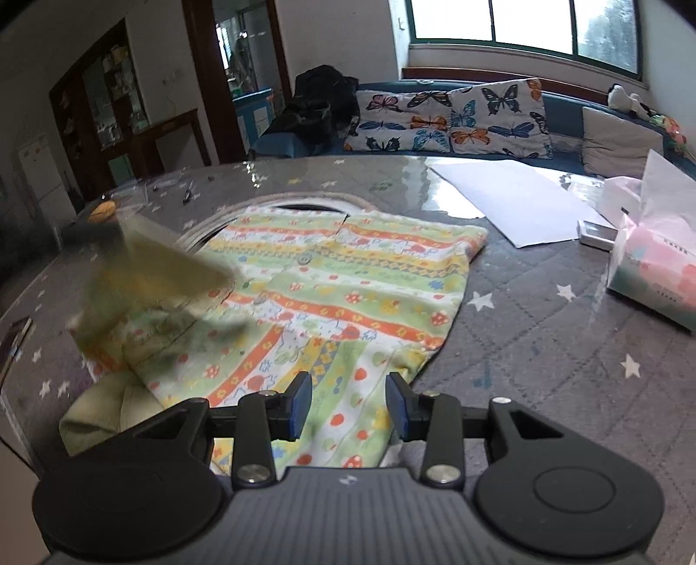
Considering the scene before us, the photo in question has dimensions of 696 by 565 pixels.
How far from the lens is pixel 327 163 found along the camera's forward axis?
1.911 ft

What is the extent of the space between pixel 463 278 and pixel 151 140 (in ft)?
9.016

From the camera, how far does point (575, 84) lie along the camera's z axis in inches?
64.09

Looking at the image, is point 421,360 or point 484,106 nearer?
point 421,360

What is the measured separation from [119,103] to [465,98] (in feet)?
11.647

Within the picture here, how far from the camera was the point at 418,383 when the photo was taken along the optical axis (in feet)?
0.687

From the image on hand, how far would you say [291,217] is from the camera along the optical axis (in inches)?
16.52

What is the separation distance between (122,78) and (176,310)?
12.784ft

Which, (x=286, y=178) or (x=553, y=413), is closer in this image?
(x=553, y=413)

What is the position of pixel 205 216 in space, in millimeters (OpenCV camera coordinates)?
(-236, -139, 480)

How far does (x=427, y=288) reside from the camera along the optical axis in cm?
27.0

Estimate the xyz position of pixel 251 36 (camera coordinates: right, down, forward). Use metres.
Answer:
(-1.335, -3.631, 3.144)

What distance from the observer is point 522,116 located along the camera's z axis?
141.0cm

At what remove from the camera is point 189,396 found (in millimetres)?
209

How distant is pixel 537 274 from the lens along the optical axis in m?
0.275

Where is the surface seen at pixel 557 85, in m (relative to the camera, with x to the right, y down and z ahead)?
(1.442, -1.494, 1.502)

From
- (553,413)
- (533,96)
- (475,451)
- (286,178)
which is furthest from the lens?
(533,96)

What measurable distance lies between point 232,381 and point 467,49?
2.779 m

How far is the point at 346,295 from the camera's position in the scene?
27.8cm

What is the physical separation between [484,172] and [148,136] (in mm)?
2608

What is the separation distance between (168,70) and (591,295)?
3352 mm

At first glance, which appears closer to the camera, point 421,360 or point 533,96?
point 421,360

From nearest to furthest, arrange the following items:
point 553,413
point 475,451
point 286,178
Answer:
point 475,451 < point 553,413 < point 286,178
